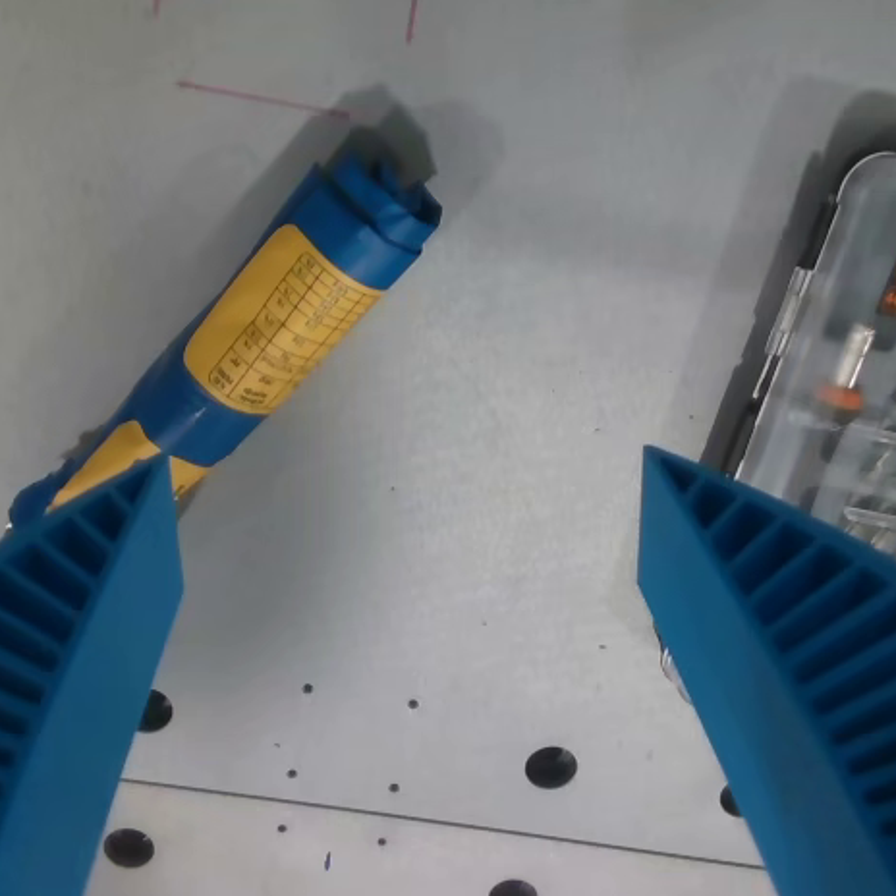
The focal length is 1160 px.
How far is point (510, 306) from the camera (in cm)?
33.7
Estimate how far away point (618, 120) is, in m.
0.314
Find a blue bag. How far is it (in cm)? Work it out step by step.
Pixel: (271, 323)
Edges: (190, 328), (277, 406)
Size in the image = √((277 − 190)² + (406 − 328)²) = 117 px
Actual size ≈ 3.1 cm
Distance = focal length × actual size / size in the image = 1160 × 3.1 / 117 = 30.7 cm
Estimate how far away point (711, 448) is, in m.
0.358
